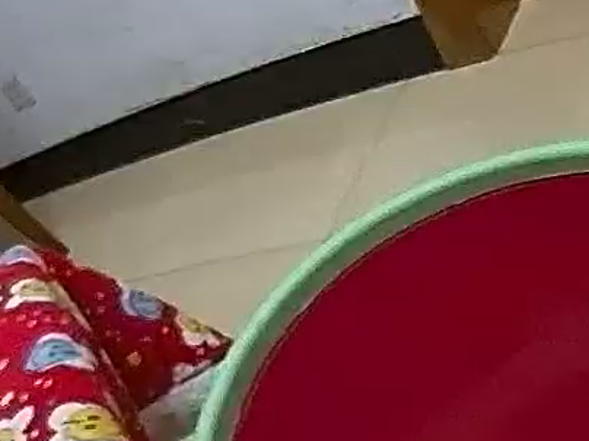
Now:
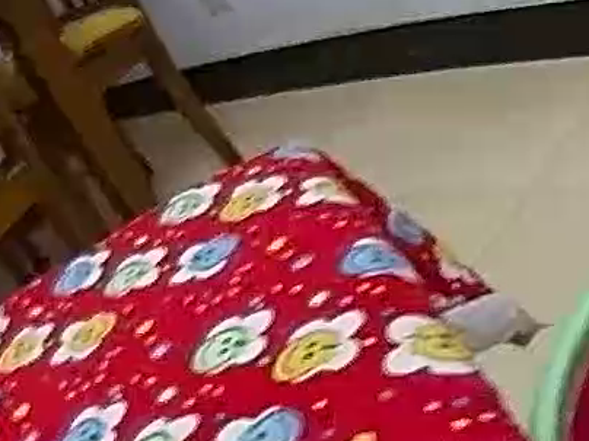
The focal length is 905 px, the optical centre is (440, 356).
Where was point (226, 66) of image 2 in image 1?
[37, 159]
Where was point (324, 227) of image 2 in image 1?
[19, 329]
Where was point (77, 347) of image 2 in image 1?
out of view
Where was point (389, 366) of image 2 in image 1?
out of view
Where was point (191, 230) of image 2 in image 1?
out of view
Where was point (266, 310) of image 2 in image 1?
out of view
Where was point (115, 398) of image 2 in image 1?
out of view
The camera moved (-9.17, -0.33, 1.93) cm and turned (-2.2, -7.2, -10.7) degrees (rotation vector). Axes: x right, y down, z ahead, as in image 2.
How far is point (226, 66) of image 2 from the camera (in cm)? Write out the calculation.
Same point in image 1: (37, 159)
Lens distortion: too large to triangulate
Depth ≈ 224.3 cm
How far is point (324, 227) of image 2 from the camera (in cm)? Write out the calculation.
Same point in image 1: (19, 329)
Lens distortion: too large to triangulate
Depth ≈ 40.8 cm
